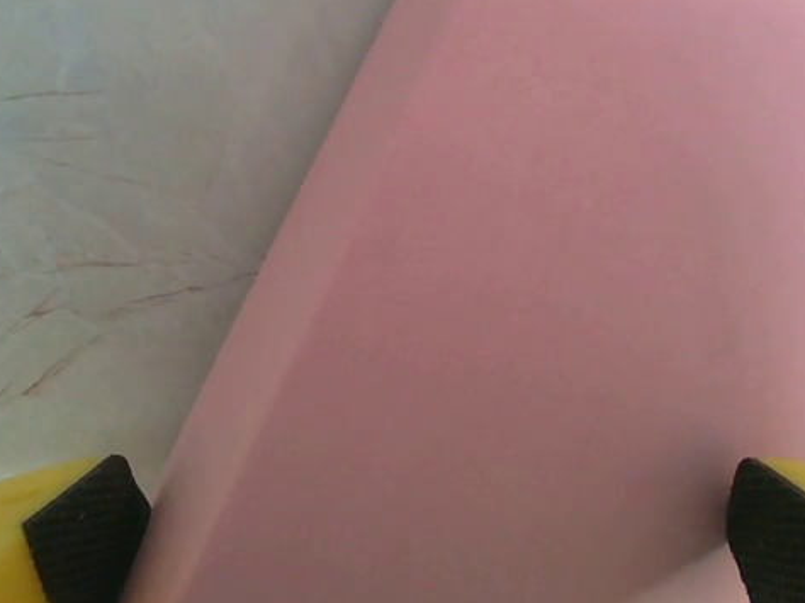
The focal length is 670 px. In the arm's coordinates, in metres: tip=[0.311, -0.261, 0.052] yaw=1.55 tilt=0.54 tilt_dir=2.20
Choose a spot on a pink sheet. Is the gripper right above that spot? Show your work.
Pink sheet: pixel (630, 226)
Where the gripper would land: (431, 492)
Gap right in the image ≈ 0.037 m
Gap up in the image ≈ 0.035 m
Image right, in the arm's axes = (cos(yaw), sin(yaw)) = (cos(1.55), sin(1.55)) = (0.021, 1.000)
Image up, in the arm's axes = (-sin(yaw), cos(yaw)) = (-1.000, 0.021)
Move = gap right × image right + gap up × image up = 0.037 × (0.021, 1.000) + 0.035 × (-1.000, 0.021) = (-0.034, 0.038) m
Target = tip + move = (0.311, -0.261) + (-0.034, 0.038) = (0.277, -0.223) m
Length of the move = √((-0.034)² + 0.038²) = 0.051 m
Lined up (within 0.02 m)? 0.051 ≥ 0.02, so no
